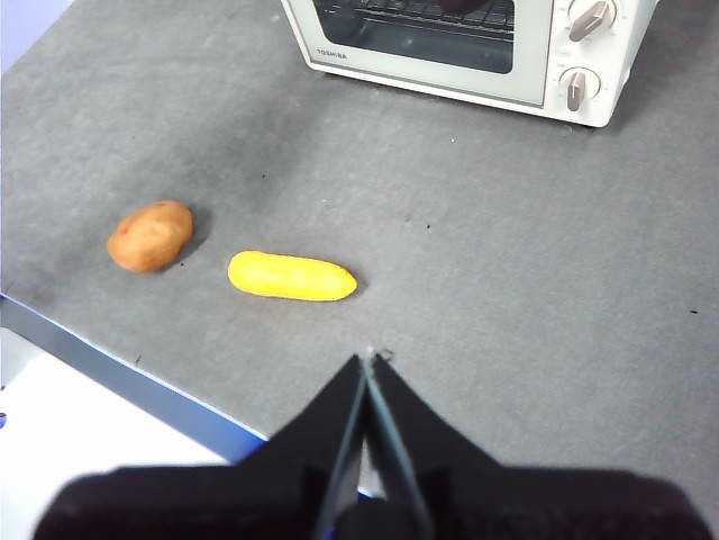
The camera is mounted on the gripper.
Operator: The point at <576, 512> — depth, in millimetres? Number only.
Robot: 53
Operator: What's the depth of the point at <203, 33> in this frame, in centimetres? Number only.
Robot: 76.0
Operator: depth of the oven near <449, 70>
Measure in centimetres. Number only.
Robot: 54.0
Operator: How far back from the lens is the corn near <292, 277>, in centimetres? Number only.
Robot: 48.9
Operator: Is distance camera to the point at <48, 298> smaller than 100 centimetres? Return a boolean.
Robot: True
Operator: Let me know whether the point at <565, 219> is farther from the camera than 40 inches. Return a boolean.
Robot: False
